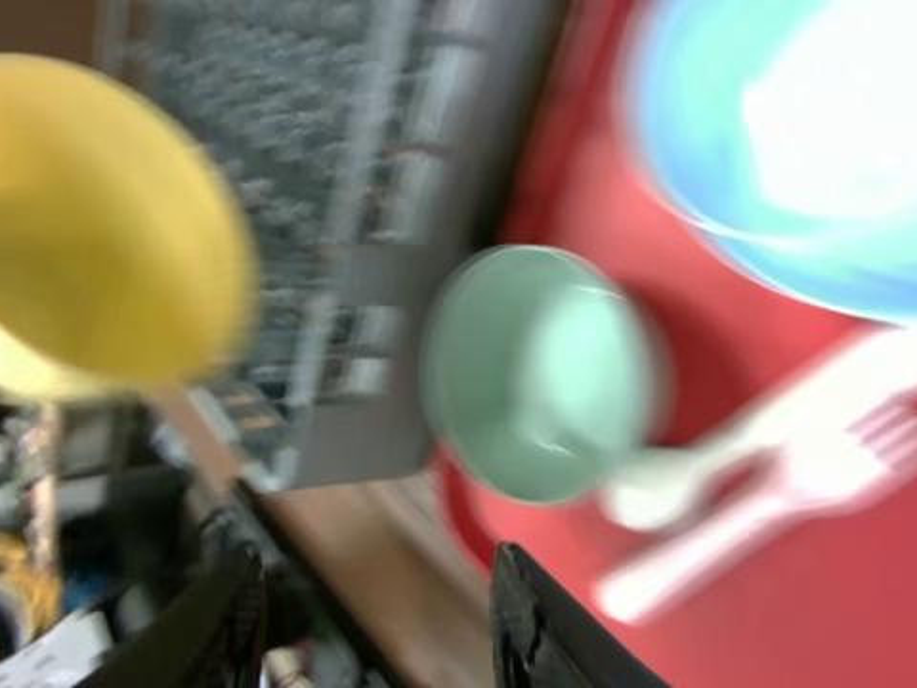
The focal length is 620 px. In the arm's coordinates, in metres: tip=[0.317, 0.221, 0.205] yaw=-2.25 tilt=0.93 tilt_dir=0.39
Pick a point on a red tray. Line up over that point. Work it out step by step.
Red tray: at (854, 608)
Spot straight below the gripper: (800, 428)
Error right in the image ≈ 0.017 m
Error up in the image ≈ -0.064 m
Image right, in the arm's axes = (cos(yaw), sin(yaw)) = (cos(-2.25), sin(-2.25)) = (-0.628, -0.778)
Image up, in the arm's axes = (-sin(yaw), cos(yaw)) = (0.778, -0.628)
Move = error right * image right + error up * image up = 0.017 * (-0.628, -0.778) + (-0.064) * (0.778, -0.628) = (-0.060, 0.027) m
New position = tip + move = (0.317, 0.221) + (-0.060, 0.027) = (0.257, 0.248) m
Length of the move = sqrt((-0.060)^2 + 0.027^2) = 0.066 m
Lined up before moving (within 0.02 m)? 0.066 >= 0.02, so no
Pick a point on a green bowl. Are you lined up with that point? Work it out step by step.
Green bowl: at (541, 371)
Spot straight below the gripper: (800, 428)
Error right in the image ≈ -0.122 m
Error up in the image ≈ 0.013 m
Image right, in the arm's axes = (cos(yaw), sin(yaw)) = (cos(-2.25), sin(-2.25)) = (-0.628, -0.778)
Image up, in the arm's axes = (-sin(yaw), cos(yaw)) = (0.778, -0.628)
Move = error right * image right + error up * image up = -0.122 * (-0.628, -0.778) + 0.013 * (0.778, -0.628) = (0.087, 0.087) m
New position = tip + move = (0.317, 0.221) + (0.087, 0.087) = (0.404, 0.308) m
Length of the move = sqrt(0.087^2 + 0.087^2) = 0.123 m
Lined up (within 0.02 m)? 0.123 >= 0.02, so no
